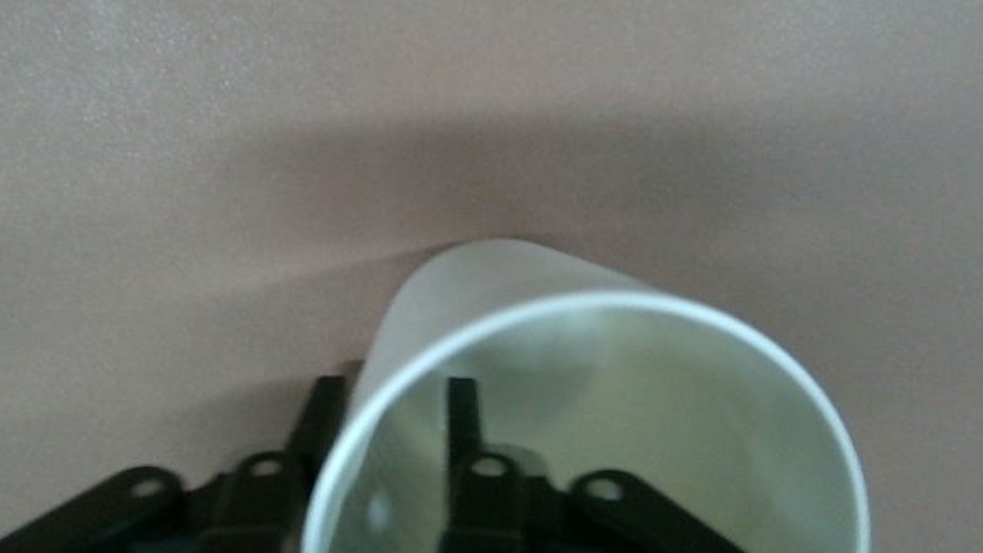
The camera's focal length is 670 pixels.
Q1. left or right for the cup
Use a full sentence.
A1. With respect to the fingers, the cup is located on the right.

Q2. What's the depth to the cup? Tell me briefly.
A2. The cup appears at a camera distance of 16.9cm.

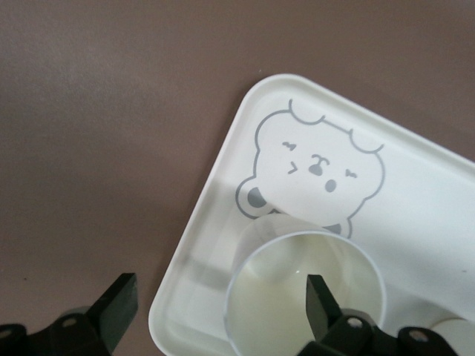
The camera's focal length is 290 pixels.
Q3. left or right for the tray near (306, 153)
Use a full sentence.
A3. With respect to the fingers, the tray is located on the right.

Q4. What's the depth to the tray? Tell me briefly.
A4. The tray appears at a camera distance of 21.0cm.

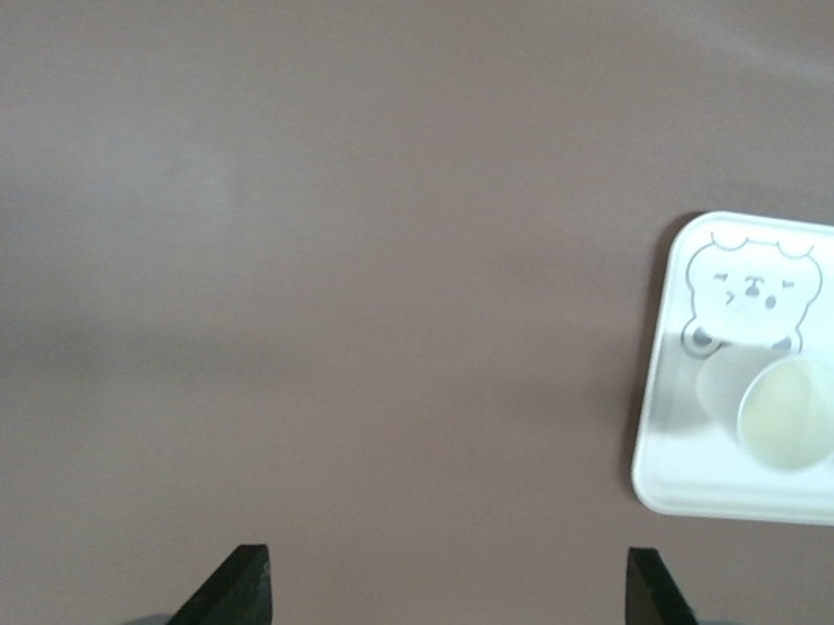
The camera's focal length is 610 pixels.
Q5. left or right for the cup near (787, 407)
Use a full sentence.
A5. With respect to the fingers, the cup near (787, 407) is located on the right.

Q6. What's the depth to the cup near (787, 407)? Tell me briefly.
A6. The cup near (787, 407) appears at a camera distance of 40.7cm.

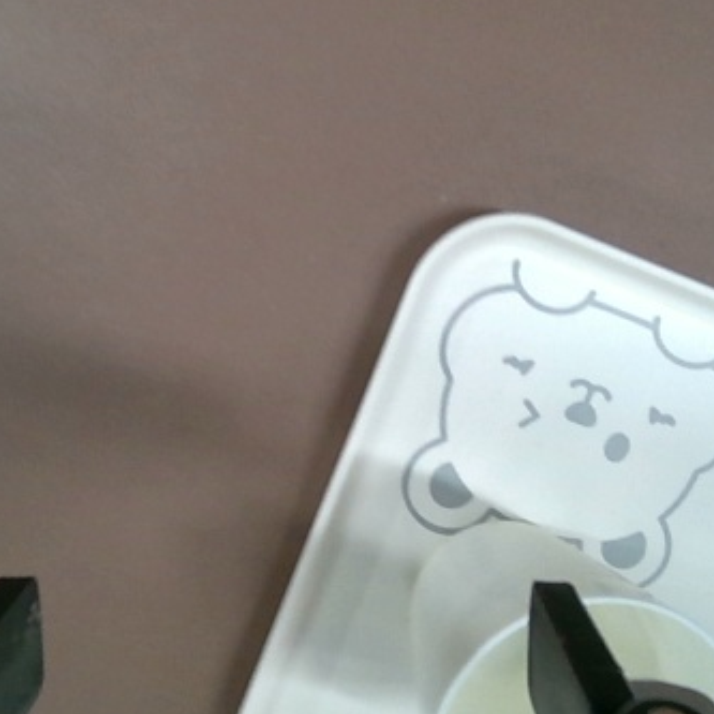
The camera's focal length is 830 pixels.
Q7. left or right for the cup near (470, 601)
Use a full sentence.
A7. With respect to the fingers, the cup near (470, 601) is located on the right.

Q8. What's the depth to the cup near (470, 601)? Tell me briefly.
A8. The cup near (470, 601) appears at a camera distance of 21.8cm.

